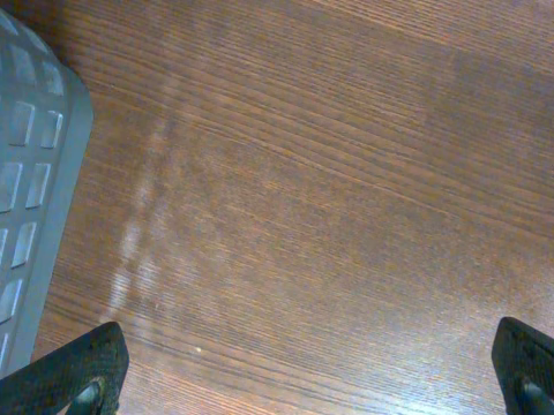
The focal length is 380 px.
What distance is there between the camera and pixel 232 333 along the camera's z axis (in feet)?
0.893

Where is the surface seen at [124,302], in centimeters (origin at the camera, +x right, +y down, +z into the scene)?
(-11.1, 7.0, 28.5)

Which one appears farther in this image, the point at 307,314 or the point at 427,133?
the point at 307,314

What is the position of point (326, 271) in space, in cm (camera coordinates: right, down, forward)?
(3.4, 4.4, 25.8)

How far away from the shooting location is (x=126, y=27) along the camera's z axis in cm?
27.1

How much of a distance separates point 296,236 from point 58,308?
18.8cm

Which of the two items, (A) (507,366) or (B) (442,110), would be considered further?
(B) (442,110)

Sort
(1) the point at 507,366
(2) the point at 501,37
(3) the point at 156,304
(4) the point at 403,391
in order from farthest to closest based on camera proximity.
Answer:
(3) the point at 156,304 > (4) the point at 403,391 > (2) the point at 501,37 > (1) the point at 507,366

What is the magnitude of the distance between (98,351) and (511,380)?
0.095 m

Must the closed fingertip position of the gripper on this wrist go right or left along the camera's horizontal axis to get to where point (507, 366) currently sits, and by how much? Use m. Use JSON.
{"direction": "right", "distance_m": 0.047}

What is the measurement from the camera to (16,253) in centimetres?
23.2

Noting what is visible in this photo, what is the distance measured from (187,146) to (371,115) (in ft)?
0.421

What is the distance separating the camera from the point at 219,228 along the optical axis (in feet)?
0.882

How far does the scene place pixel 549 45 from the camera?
224mm

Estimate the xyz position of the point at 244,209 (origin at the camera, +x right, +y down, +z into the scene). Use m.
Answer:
(-0.022, 0.001, 0.265)

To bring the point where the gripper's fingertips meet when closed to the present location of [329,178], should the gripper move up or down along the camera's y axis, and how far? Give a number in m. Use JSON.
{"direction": "up", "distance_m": 0.054}

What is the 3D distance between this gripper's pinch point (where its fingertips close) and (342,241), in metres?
0.164

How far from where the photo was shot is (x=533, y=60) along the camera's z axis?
226 millimetres

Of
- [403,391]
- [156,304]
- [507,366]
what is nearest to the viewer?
[507,366]

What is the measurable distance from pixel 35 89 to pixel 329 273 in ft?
0.661

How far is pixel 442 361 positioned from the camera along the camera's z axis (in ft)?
0.813

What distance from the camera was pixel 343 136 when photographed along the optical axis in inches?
9.85

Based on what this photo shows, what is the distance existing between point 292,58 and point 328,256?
0.137 m

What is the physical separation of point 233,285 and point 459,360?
0.165m

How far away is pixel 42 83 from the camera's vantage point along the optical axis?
8.38 inches

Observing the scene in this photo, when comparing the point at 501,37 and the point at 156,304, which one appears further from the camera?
the point at 156,304

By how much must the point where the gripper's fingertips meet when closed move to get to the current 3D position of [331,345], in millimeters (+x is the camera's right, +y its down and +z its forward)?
(31, 63, 166)
